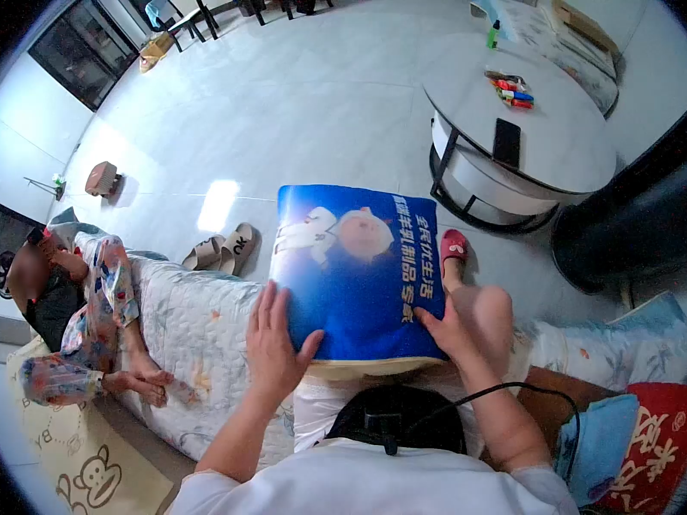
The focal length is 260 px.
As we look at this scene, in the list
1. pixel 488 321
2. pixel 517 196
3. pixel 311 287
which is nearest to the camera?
pixel 311 287

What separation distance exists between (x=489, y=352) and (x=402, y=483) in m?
0.326

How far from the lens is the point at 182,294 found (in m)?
0.606

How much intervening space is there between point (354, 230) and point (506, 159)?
0.461 meters

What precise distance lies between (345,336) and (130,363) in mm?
726

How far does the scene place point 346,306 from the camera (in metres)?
0.358

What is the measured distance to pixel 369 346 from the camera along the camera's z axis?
34.7 cm

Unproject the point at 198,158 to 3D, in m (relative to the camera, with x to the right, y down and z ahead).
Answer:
(-0.777, -0.533, 1.182)

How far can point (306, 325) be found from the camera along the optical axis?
34.3 cm

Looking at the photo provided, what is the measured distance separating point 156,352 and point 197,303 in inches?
9.50

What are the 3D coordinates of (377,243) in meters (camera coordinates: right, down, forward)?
(0.053, -0.022, 0.409)

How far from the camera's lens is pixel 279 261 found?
1.319 ft

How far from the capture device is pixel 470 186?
30.19 inches

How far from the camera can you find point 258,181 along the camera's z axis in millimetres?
1086

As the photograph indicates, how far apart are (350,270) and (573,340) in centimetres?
57.4

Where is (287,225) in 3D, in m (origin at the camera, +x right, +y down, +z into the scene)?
(-0.095, -0.054, 0.437)

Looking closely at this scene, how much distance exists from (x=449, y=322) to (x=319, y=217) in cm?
26.6

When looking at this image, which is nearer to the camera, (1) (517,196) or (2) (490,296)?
(2) (490,296)

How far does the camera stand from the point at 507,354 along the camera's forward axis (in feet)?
1.359

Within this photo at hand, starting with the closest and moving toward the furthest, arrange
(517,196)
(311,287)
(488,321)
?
(311,287)
(488,321)
(517,196)

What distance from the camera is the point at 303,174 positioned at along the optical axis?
3.581ft

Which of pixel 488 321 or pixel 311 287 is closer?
pixel 311 287

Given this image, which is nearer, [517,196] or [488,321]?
[488,321]
